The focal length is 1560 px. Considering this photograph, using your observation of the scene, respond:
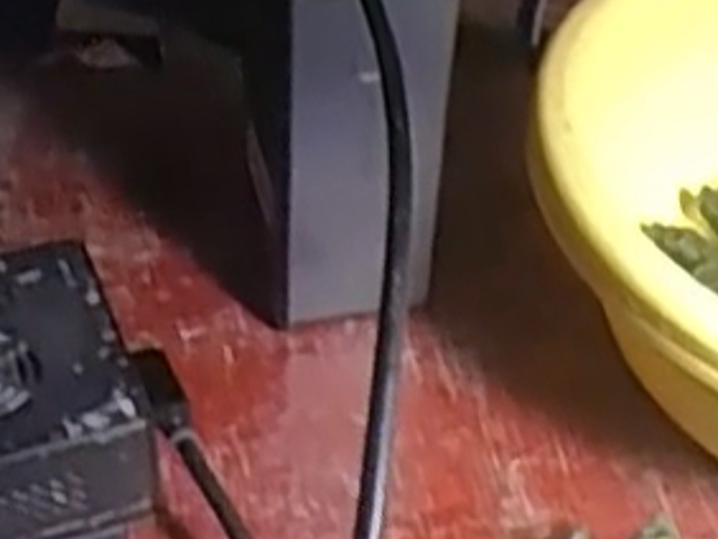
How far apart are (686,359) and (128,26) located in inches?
32.71

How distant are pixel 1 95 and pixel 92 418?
20.6cm

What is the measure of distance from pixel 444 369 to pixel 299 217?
64mm

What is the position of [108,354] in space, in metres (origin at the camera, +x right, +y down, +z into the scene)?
(-0.062, 0.021, 0.392)

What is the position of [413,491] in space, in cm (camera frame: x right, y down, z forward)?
(1.5, 6.1, 42.8)

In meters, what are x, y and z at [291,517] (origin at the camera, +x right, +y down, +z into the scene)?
(-0.018, 0.067, 0.423)

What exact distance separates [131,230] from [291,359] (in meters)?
0.075

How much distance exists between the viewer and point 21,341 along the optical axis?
39.3cm

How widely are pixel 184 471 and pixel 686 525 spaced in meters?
0.137

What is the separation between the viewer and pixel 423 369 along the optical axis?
462mm

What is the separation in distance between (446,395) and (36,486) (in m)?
0.129

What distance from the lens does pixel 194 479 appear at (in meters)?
0.412

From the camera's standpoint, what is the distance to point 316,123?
1.375ft

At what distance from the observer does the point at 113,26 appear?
1.147 meters

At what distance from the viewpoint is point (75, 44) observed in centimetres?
116.2

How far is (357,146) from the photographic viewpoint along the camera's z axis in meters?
0.435

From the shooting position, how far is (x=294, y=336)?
18.44 inches

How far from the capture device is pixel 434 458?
43.9 cm
